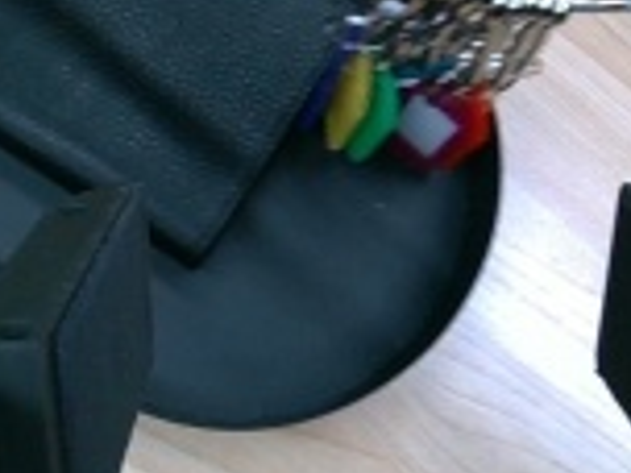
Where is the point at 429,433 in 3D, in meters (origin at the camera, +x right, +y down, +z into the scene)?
(0.035, 0.060, 0.279)

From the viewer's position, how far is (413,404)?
0.279 m

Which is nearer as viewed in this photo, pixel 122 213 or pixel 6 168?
pixel 122 213

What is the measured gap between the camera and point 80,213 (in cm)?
9.6

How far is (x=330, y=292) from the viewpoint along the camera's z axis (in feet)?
0.917

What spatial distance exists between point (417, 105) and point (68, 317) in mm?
198

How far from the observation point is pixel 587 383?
0.952ft

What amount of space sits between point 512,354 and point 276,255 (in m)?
0.082

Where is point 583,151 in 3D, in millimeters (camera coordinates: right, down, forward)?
(90, -29, 304)

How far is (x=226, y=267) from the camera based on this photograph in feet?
0.905

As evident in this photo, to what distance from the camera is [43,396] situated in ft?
0.237

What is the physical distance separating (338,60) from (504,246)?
0.265ft

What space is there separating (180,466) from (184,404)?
0.018m

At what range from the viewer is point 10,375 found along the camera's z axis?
0.072 metres

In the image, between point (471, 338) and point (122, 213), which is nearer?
point (122, 213)

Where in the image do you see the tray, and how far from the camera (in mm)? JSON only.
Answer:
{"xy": [425, 325], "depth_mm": 282}

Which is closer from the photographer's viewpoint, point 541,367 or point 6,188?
point 6,188

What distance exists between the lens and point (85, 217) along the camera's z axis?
95 mm
